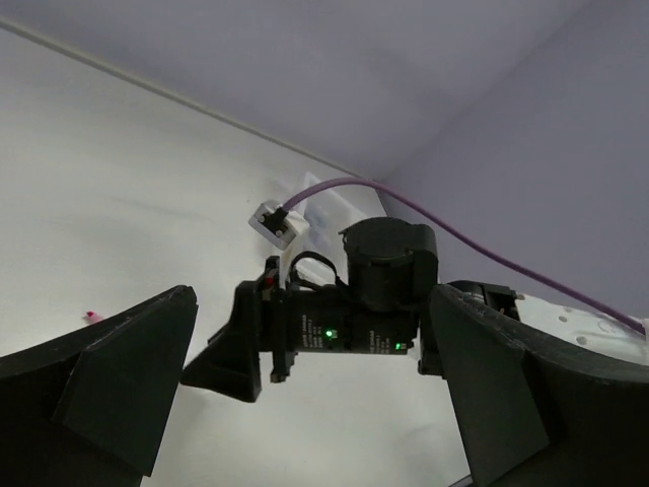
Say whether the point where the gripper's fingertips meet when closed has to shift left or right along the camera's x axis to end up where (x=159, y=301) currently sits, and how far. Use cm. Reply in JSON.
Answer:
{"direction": "left", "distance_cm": 4.6}

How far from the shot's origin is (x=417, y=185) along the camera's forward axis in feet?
3.408

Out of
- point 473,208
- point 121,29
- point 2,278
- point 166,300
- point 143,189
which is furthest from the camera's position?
point 473,208

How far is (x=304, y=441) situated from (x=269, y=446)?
53 mm

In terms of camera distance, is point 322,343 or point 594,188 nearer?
point 322,343

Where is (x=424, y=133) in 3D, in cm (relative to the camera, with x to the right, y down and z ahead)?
(24.7, -29.5, 100.9)

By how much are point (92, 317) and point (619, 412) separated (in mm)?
440

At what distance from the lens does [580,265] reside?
2.468 ft

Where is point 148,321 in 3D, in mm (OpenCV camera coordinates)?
(-51, 20, 112)

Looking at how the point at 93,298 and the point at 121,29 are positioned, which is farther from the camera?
the point at 121,29

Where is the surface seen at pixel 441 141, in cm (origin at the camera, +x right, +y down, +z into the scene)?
(29.0, -27.3, 100.5)

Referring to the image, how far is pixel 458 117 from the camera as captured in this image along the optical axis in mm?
983

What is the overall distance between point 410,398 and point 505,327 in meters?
0.624

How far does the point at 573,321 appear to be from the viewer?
1.043ft

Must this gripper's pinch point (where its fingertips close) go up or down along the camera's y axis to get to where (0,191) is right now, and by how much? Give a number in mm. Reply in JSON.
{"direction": "up", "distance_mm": 76}

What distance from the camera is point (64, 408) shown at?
7.7 cm

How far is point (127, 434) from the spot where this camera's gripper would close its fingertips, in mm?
74

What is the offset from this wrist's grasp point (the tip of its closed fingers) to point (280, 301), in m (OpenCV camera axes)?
(-0.032, 0.026, 0.168)

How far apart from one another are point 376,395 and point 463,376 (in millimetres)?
536

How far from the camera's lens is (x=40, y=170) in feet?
1.454

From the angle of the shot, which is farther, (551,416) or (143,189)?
(143,189)

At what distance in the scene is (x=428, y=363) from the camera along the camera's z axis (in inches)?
12.27

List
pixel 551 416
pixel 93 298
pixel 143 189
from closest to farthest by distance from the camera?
pixel 551 416, pixel 93 298, pixel 143 189

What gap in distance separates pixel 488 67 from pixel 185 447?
0.926 m

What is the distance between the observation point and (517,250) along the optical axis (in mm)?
839

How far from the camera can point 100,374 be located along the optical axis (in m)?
0.089

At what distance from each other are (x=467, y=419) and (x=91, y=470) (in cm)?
9.7
